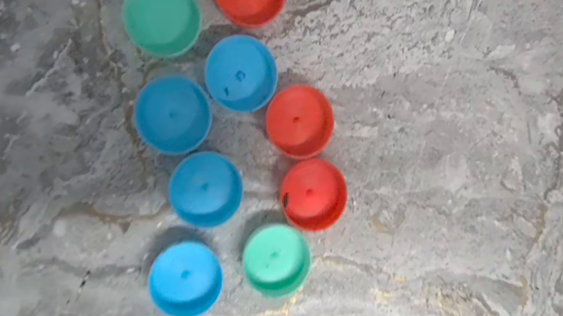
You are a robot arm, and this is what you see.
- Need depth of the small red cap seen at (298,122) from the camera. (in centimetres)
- 18.1 cm
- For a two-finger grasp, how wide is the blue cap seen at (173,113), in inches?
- 1.0 in
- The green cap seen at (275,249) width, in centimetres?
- 2.6 cm
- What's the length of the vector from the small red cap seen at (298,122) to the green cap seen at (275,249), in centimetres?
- 4.7 cm
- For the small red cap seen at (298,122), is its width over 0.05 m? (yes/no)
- No
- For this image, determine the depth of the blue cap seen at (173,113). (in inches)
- 6.6 in
